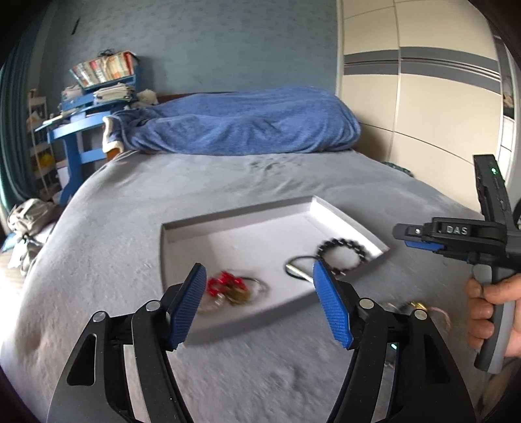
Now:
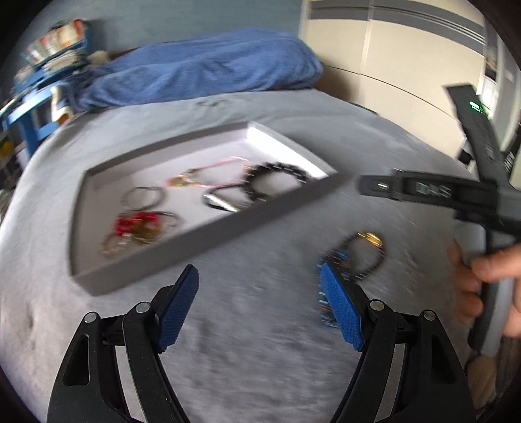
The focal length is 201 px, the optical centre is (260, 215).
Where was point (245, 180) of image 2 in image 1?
[316, 253]
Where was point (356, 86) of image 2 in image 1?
[389, 144]
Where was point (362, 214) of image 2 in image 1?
[406, 281]
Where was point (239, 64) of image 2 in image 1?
[286, 124]
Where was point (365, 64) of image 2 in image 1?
[397, 120]
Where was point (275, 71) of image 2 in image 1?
[319, 133]
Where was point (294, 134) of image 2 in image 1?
[346, 206]
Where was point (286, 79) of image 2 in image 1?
[329, 141]
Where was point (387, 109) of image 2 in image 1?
[418, 166]
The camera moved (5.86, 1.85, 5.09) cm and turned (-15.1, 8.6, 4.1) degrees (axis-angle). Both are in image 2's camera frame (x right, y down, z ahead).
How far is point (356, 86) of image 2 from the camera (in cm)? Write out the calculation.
Same point in image 1: (389, 144)
Lens distortion: too large to triangulate
Depth ≈ 119.6 cm
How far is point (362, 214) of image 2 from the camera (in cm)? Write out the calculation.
Same point in image 1: (406, 281)
Lens distortion: too large to triangulate
Depth ≈ 22.7 cm
